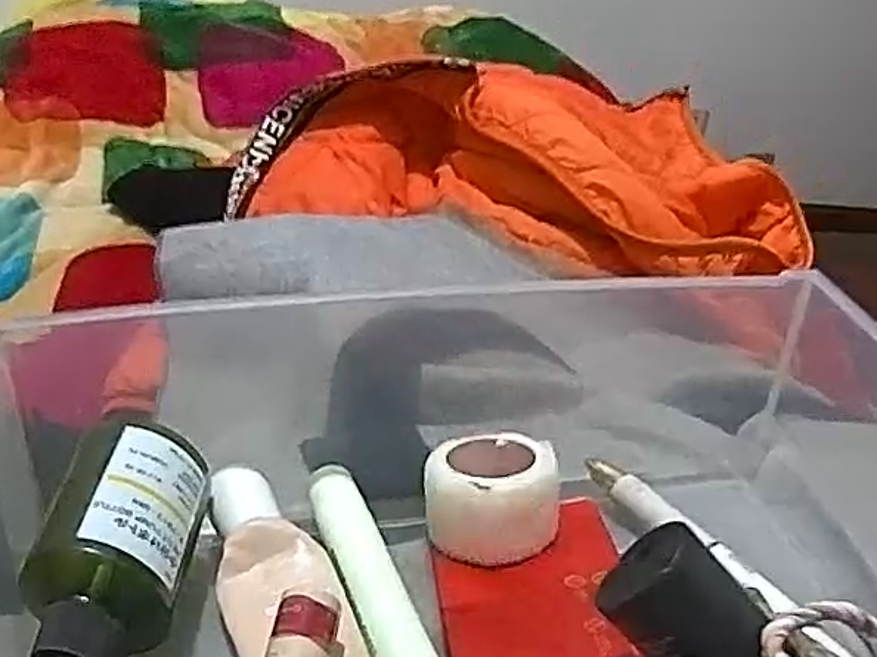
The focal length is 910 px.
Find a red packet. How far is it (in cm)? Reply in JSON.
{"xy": [529, 640], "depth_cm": 22.7}
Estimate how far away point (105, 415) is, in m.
0.240
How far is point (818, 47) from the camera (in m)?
1.932
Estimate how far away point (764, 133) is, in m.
2.055
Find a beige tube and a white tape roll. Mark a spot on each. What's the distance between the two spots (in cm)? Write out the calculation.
Beige tube: pixel (267, 572), depth ≈ 23.7 cm
White tape roll: pixel (493, 499), depth ≈ 25.0 cm
Difference across the image ≈ 6.3 cm
Depth difference = 25.0 − 23.7 = 1.3 cm
Total distance = √(difference across the image² + depth difference²) = √(6.3² + 1.3²) = 6.4 cm
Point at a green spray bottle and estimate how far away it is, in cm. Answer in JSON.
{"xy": [109, 536], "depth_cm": 20.4}
